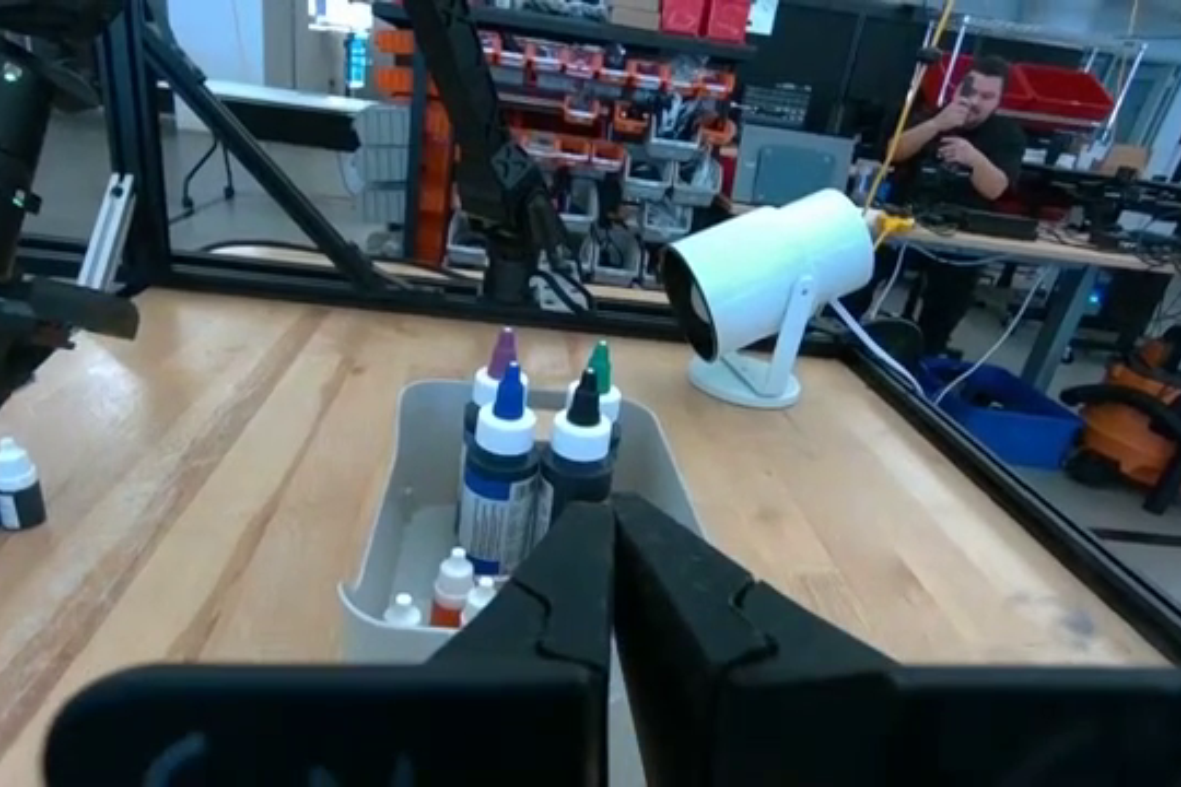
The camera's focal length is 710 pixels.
Based on the photo, the length of the white cylinder at <733, 265> is estimated at 167 mm.
The white cylinder at <733, 265> has a depth from the camera of 565 mm.
The segment joining the white cylinder at <733, 265> and the tray at <412, 536> has a length of 337 mm.
To fit around the white cylinder at <733, 265>, the fingers should spread 82 mm.
